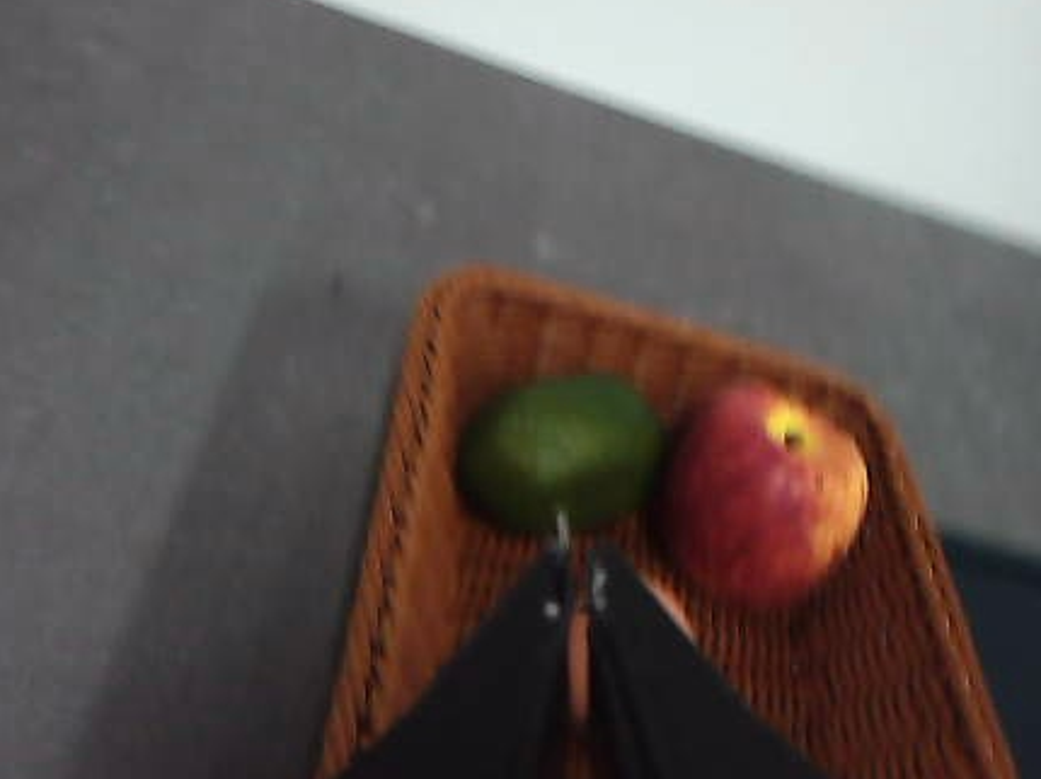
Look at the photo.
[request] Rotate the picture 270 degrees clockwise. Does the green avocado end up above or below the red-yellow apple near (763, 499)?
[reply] below
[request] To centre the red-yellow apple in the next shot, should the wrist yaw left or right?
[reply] right
